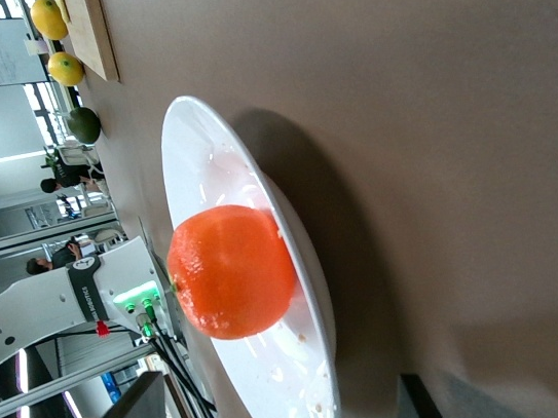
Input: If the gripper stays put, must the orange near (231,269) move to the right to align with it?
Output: yes
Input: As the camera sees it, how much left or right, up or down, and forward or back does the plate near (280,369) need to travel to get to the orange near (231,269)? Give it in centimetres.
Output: 1.7 left / 6.9 up / 6.8 back
